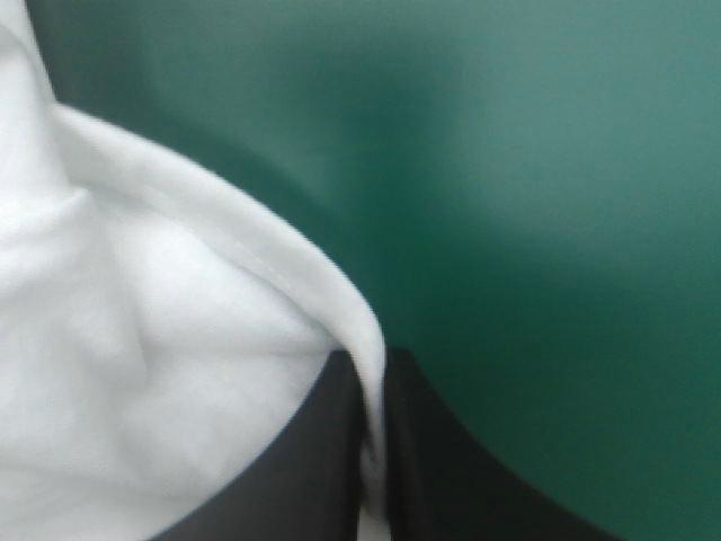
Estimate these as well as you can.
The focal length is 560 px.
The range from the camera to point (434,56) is 0.101 m.
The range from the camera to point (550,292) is 0.114 m.
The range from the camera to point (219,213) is 0.108 m.
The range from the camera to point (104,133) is 0.103 m.
